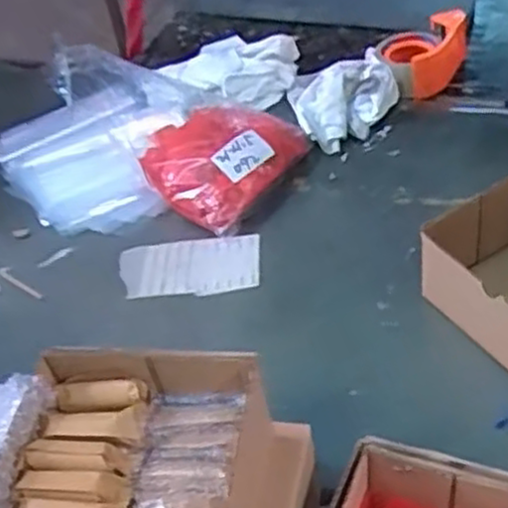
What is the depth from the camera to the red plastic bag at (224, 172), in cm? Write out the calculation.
Edge pixels: (269, 114), (174, 211)
Actual size across the view ≈ 16.5 cm
Apparent size = √((269 - 174)² + (211 - 114)²) = 136 px
Focal length ≈ 750 px
Depth = focal length · actual size / apparent size = 750 · 16.5 / 136 = 91.0 cm
